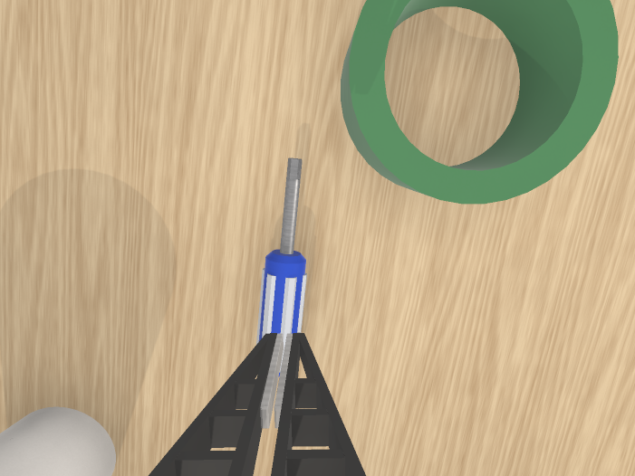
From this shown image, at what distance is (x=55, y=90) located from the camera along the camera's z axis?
0.201 metres

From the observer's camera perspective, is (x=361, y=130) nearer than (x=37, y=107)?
Yes

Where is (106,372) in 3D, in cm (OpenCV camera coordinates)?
(-12.0, 7.6, 23.1)

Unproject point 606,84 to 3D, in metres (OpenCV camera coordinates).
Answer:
(0.112, -0.059, 0.158)

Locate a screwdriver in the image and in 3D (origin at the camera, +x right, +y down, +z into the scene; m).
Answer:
(284, 271), at (-0.016, 0.016, 0.198)

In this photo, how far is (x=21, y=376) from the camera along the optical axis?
9.08 inches

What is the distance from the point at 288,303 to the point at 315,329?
35 millimetres

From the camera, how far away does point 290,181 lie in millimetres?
197

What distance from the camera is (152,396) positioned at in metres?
0.234

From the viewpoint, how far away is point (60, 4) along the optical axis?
19.3cm

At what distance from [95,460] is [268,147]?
0.628 ft

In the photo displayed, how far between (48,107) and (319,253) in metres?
0.154

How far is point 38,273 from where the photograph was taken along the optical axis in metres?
0.219

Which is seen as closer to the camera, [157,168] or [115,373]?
[157,168]

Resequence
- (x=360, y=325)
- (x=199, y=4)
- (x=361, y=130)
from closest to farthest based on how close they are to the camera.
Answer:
(x=361, y=130) < (x=199, y=4) < (x=360, y=325)

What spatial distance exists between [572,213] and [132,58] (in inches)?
9.35

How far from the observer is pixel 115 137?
0.206 meters

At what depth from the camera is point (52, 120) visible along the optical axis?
0.668 feet
